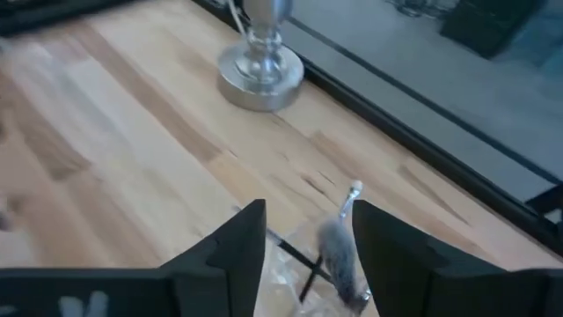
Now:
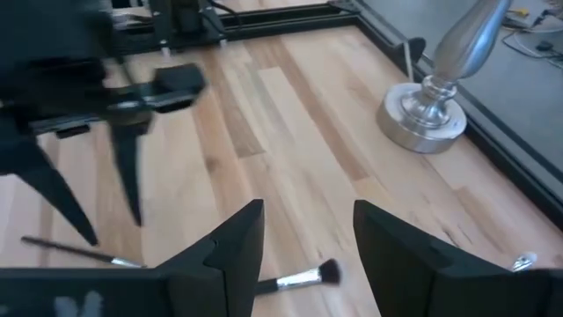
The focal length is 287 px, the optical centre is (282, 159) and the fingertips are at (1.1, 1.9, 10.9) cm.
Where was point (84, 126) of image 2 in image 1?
out of view
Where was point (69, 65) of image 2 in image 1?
out of view
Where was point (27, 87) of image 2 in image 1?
out of view
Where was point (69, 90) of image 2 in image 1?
out of view
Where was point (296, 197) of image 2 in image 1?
[143, 204]
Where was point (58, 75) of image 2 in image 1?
out of view
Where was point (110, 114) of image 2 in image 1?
out of view
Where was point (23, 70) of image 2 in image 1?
out of view
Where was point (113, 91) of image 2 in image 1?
out of view
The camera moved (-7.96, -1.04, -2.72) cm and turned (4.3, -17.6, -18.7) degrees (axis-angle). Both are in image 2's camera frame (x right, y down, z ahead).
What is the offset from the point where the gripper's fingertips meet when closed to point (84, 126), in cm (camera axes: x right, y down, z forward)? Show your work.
In image 1: out of view, so can't triangulate
Estimated depth ~ 19.5 cm
Right of the camera ~ -13.7 cm
Down from the camera ~ -2.3 cm
Offset = (right, down, depth) - fingertips = (-13.7, -2.3, 19.5) - (1.1, 1.9, 10.9) = (-14.8, -4.2, 8.6) cm
Between the fingers? no
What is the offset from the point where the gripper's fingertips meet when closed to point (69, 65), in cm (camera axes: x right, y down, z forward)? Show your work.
In image 1: out of view, so can't triangulate
Estimated depth ~ 16.7 cm
Right of the camera ~ -12.6 cm
Down from the camera ~ -5.5 cm
Offset = (right, down, depth) - fingertips = (-12.6, -5.5, 16.7) - (1.1, 1.9, 10.9) = (-13.7, -7.4, 5.8) cm
Between the fingers? no
